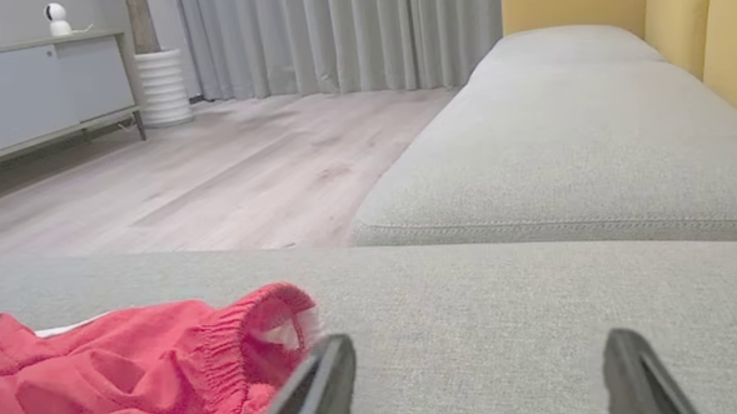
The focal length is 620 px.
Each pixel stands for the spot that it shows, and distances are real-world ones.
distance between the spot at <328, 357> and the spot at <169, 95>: 3.57 m.
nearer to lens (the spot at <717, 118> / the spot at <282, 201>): The spot at <717, 118>.
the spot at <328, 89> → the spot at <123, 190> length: 1.95 m.
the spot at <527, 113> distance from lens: 0.98 m.
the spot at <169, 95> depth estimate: 3.48 m.
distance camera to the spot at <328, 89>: 4.06 m.
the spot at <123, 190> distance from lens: 2.33 m.
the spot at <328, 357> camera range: 0.10 m.
